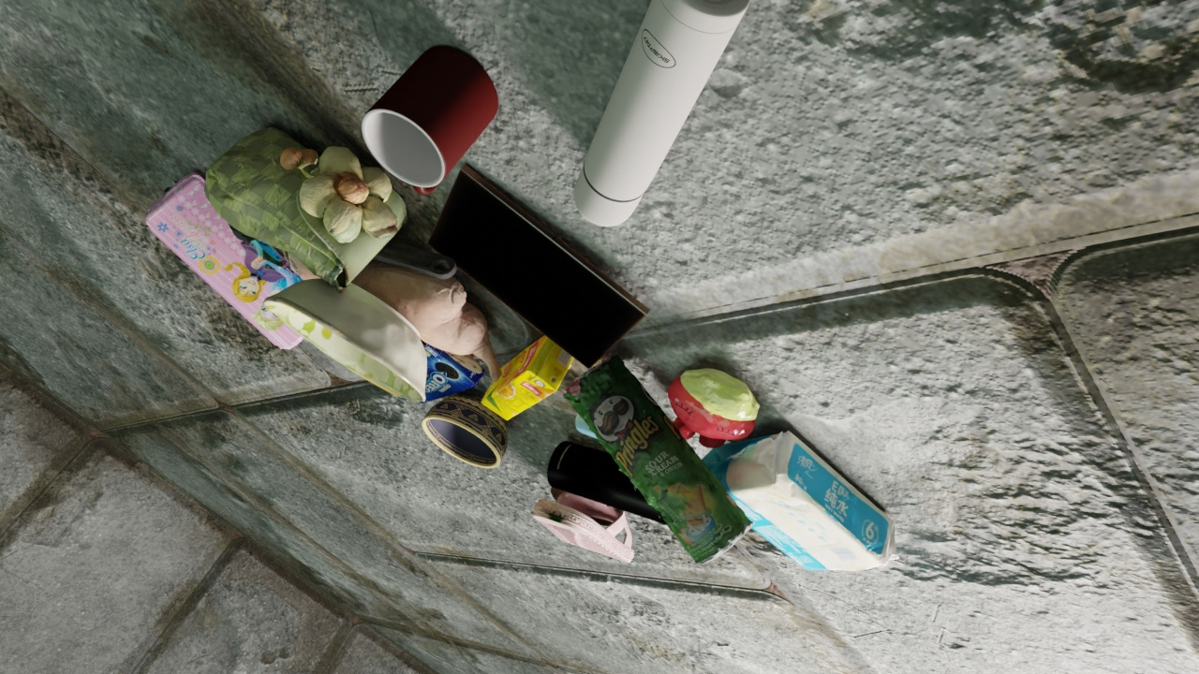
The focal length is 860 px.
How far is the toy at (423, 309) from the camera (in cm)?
95.9
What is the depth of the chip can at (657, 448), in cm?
85.9
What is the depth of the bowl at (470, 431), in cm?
111.1
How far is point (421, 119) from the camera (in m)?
0.642
